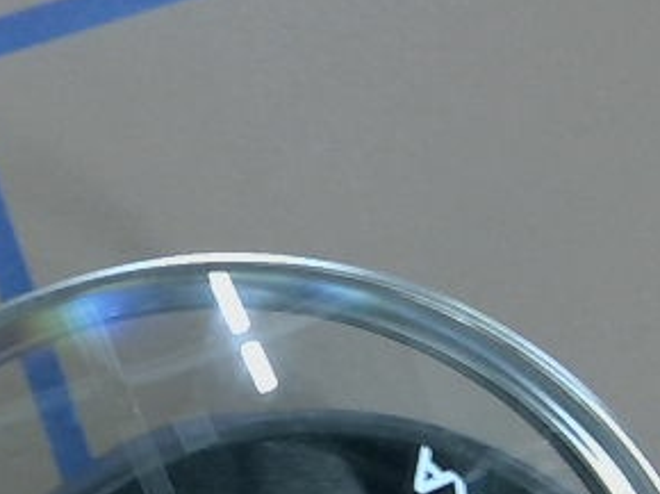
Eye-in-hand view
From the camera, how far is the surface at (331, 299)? 8.5 inches
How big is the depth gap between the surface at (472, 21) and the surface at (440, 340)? 4.1 inches
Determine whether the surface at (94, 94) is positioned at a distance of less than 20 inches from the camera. yes
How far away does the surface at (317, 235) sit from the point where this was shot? 12.0 inches
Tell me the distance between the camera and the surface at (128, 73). 11.6 inches
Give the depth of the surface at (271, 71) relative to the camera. 12.1 inches
